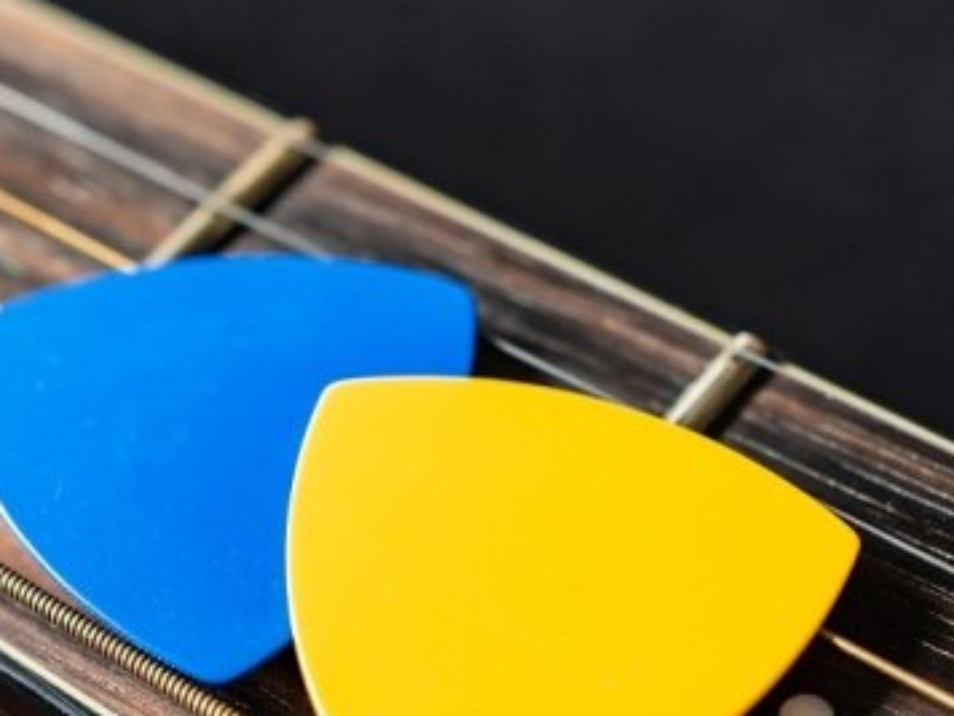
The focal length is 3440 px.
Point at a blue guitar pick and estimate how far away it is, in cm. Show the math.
Position in the image: (183, 427)
Endpoints: (22, 534), (440, 277)
Apparent span = √((440 - 22)² + (534 - 277)²) = 491 px
Physical span ≈ 2.8 cm
Depth = focal length · physical span / apparent span = 3440 · 2.8 / 491 = 19.6 cm
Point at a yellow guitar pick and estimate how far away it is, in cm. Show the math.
Position in the image: (537, 599)
Endpoints: (296, 610), (842, 583)
Apparent span = √((842 - 296)² + (610 - 583)²) = 547 px
Physical span ≈ 3.0 cm
Depth = focal length · physical span / apparent span = 3440 · 3.0 / 547 = 18.9 cm
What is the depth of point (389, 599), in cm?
18.9
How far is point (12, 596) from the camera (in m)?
0.198
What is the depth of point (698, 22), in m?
0.273
